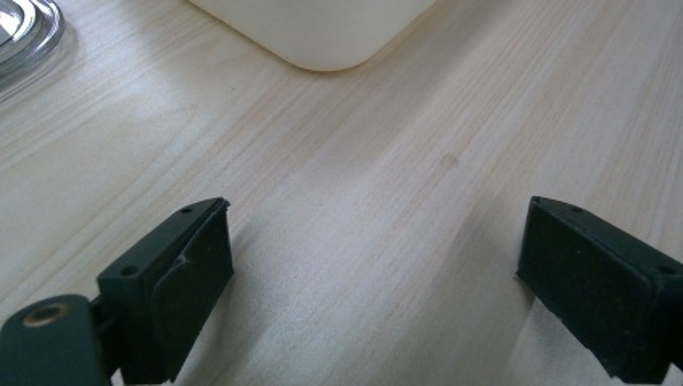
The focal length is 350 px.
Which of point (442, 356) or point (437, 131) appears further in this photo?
point (437, 131)

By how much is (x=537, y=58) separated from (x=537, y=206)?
0.094 m

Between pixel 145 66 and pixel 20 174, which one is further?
pixel 145 66

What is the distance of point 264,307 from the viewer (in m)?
0.096

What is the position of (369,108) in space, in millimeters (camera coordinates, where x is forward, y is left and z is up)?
(130, -10, 32)

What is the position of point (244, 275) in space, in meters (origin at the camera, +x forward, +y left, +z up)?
(0.100, 0.028, -0.024)

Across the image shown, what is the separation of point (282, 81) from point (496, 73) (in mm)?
85

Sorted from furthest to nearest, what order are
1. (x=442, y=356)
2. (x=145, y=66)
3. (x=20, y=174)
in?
(x=145, y=66) > (x=20, y=174) > (x=442, y=356)

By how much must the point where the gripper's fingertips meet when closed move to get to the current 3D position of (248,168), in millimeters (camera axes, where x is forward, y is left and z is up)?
(4, 41, 16)

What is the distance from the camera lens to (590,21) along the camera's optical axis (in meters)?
0.156

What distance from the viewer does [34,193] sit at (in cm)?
11.4

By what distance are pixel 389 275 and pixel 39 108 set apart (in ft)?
0.471

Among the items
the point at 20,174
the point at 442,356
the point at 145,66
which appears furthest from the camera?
the point at 145,66

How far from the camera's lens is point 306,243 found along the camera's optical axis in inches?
4.14

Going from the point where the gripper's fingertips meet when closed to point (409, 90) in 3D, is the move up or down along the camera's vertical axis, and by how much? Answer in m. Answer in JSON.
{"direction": "up", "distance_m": 0.047}

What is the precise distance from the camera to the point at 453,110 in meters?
0.130

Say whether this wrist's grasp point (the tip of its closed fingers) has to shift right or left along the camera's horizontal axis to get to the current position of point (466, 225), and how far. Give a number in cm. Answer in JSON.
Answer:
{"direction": "right", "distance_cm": 2.9}

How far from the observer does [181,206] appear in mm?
111

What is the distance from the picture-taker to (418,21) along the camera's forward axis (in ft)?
0.505

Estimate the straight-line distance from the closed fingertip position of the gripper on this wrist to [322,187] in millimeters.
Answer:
18

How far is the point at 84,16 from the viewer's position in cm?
15.7

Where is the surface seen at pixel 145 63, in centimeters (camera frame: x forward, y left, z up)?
(14.3, 8.1, 5.4)

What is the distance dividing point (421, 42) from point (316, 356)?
12.7cm

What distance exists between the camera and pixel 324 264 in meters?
0.102

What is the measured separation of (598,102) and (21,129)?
216 millimetres

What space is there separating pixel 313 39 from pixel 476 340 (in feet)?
0.351

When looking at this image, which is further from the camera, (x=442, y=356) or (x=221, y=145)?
(x=221, y=145)
